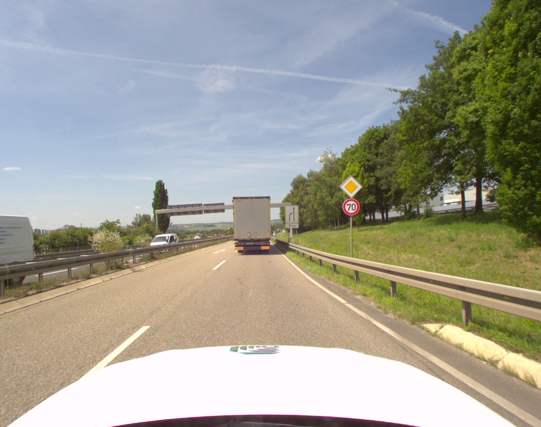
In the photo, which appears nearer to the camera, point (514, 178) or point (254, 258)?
point (514, 178)

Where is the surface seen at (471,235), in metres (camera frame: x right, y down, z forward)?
(8.09, 0.90, 12.86)

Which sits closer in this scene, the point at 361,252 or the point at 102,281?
the point at 102,281

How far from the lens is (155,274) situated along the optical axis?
11.3m

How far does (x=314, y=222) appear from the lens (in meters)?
53.5

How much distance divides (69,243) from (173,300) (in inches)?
1719

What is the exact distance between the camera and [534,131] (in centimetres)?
867

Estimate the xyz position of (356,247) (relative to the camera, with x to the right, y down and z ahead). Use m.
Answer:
(5.43, 2.19, 19.82)

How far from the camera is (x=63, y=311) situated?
588 centimetres

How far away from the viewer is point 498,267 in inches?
336

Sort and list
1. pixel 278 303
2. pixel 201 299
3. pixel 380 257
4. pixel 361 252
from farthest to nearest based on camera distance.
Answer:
pixel 361 252, pixel 380 257, pixel 201 299, pixel 278 303

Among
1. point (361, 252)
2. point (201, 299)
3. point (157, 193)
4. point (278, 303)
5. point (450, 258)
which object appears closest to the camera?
point (278, 303)

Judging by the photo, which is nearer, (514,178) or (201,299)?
(201,299)

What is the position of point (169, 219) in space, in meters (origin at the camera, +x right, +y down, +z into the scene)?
(-20.72, 1.23, 60.45)

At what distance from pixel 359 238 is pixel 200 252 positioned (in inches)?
516

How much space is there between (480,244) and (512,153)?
3.33 metres

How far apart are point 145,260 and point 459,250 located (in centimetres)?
1427

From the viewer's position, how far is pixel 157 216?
182 ft

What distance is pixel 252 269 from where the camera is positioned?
1243 cm

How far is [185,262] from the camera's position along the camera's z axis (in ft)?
53.5

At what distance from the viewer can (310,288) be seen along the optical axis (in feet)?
26.7

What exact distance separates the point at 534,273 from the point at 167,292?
8982 mm

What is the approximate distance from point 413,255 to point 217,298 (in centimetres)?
904
